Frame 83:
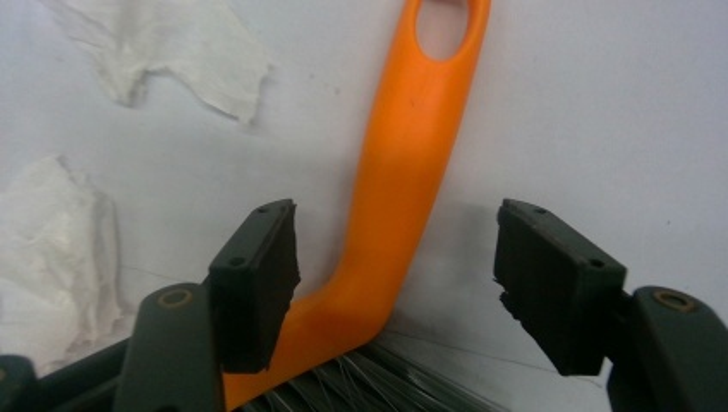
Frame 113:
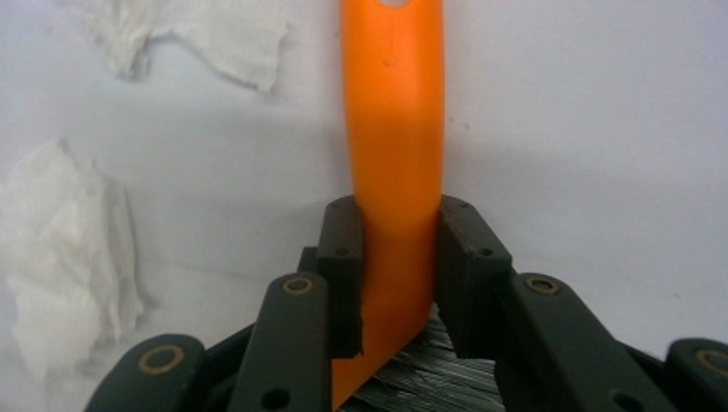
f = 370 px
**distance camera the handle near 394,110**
around 7.7 centimetres

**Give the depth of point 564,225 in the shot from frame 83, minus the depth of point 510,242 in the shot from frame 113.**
-2.8 centimetres

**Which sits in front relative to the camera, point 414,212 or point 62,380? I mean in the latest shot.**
point 414,212

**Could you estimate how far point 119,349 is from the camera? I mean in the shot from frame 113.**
around 11.4 centimetres

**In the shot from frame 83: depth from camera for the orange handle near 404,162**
around 9.8 centimetres

